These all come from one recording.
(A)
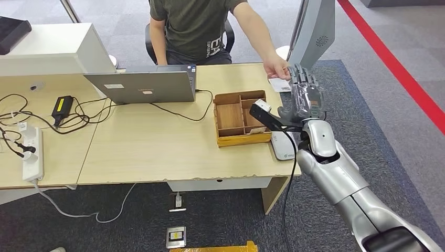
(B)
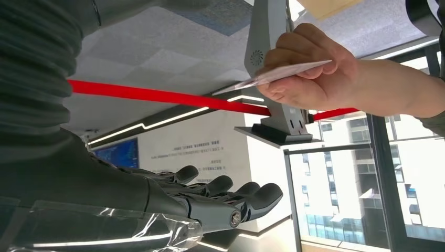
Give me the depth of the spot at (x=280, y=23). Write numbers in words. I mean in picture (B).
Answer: one hundred thirty-one centimetres
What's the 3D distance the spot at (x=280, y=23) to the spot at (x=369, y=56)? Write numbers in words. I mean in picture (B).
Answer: two hundred eleven centimetres
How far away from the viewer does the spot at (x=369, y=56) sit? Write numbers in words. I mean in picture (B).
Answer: two hundred seventy-seven centimetres
